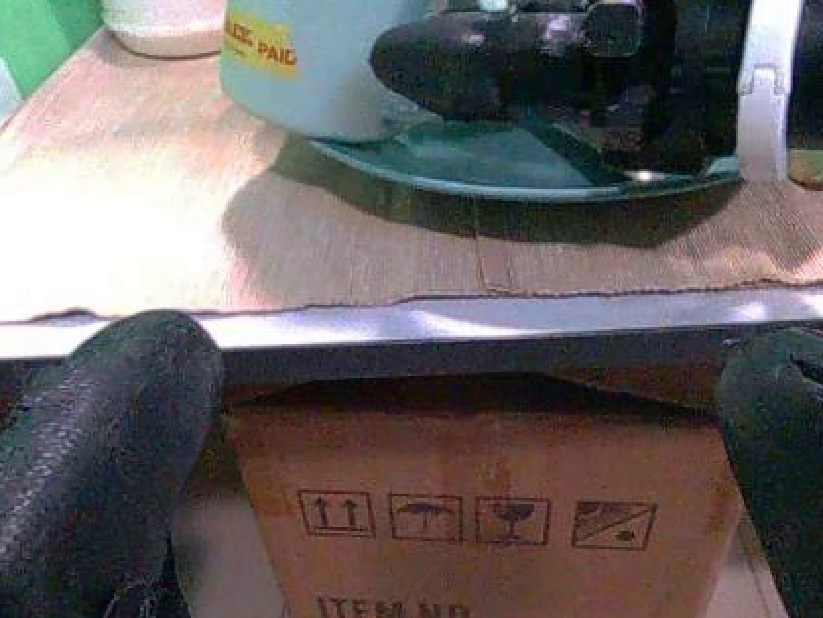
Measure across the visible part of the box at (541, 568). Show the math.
Actual size: about 30.4 cm
Opposite edges: (270, 559), (715, 574)
Apparent size = sqrt((715 - 270)^2 + (574 - 559)^2) = 445 px
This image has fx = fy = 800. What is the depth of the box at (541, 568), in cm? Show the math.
Depth = focal length * actual size / apparent size = 800 * 30.4 / 445 = 54.7 cm
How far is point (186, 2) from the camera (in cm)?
42.3
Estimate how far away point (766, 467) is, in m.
0.09
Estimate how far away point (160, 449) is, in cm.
8.1
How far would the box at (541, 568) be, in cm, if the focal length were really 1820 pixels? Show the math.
Depth = focal length * actual size / apparent size = 1820 * 30.4 / 445 = 124.3 cm
